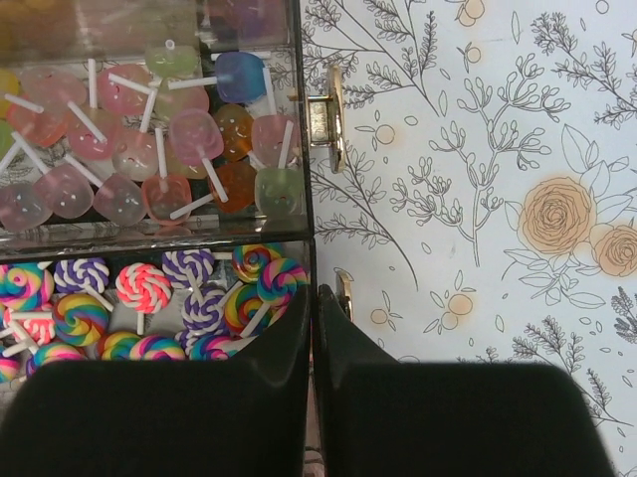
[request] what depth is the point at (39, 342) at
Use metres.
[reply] 0.177
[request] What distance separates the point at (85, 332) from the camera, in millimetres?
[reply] 175
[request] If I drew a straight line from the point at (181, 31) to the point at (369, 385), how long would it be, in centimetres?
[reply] 16.7
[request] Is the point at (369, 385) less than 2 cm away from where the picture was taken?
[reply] No
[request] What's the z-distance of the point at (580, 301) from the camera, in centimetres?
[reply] 20.3
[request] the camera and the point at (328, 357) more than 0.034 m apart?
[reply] Yes
